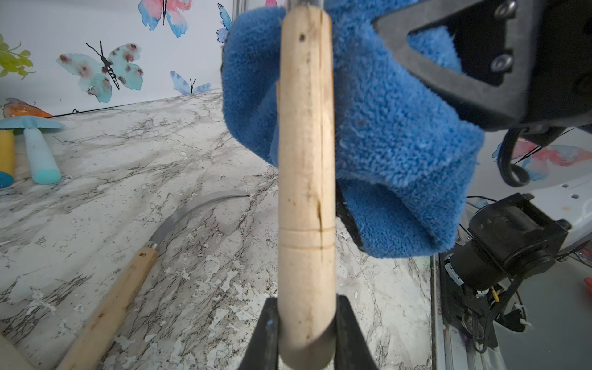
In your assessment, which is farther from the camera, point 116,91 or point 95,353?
point 116,91

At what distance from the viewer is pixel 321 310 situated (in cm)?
6.5

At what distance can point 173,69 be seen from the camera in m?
0.557

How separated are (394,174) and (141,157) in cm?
42.3

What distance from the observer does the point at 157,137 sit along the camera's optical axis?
413mm

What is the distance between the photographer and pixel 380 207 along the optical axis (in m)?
0.112

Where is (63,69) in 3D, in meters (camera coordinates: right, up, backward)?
(-0.443, 0.209, -0.391)

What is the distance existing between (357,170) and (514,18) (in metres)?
0.081

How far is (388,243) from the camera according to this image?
11.3 centimetres

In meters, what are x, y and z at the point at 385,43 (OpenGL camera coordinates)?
(0.031, 0.049, -0.074)

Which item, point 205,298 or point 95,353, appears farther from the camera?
point 205,298

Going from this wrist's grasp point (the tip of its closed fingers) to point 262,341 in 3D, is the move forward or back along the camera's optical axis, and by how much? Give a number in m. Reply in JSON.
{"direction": "back", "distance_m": 0.035}

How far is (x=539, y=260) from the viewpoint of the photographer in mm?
240

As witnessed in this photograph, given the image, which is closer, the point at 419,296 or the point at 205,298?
the point at 205,298

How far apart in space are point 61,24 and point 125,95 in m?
0.139

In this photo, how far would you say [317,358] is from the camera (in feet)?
0.211

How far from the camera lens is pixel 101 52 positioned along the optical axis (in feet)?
1.393

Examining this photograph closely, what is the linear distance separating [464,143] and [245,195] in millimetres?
326

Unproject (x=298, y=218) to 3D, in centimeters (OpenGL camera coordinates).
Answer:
(0.0, -0.9, -6.5)

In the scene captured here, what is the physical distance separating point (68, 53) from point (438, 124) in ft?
2.007

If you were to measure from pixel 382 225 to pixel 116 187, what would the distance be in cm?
37.2

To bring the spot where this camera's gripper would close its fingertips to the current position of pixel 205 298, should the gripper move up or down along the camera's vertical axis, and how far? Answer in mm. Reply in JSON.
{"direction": "down", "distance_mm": 66}

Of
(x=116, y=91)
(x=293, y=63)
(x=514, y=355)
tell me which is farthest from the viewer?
(x=116, y=91)

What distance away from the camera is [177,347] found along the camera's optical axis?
0.198m

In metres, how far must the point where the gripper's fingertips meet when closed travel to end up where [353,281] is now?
0.232

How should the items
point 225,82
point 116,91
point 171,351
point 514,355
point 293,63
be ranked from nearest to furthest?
point 293,63 → point 225,82 → point 171,351 → point 514,355 → point 116,91

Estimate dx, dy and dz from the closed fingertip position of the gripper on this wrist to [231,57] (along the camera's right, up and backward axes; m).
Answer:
(-0.033, 0.110, -0.005)
